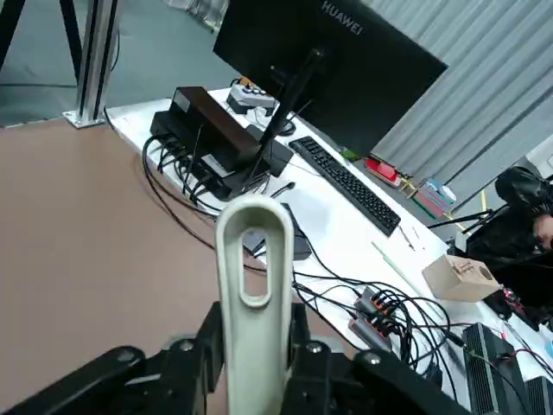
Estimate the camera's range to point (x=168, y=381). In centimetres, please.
8.6 centimetres
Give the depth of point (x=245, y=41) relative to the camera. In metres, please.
0.833 metres
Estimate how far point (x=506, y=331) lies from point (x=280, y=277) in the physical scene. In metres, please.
1.159 metres
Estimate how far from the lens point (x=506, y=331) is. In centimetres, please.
101.1 centimetres
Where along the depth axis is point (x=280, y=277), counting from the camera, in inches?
5.8 inches
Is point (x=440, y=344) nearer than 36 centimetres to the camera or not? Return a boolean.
False
